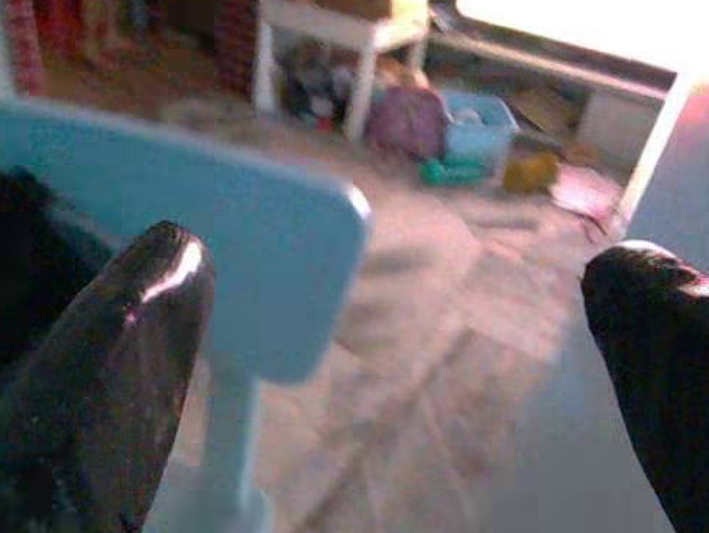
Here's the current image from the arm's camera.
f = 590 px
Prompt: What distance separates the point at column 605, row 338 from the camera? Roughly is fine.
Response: Somewhere near 4 in.

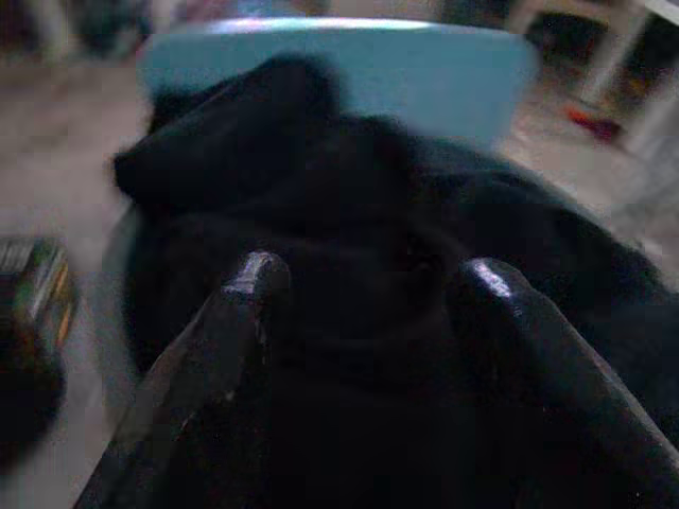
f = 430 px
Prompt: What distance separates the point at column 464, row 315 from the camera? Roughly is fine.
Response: Somewhere near 4 in.

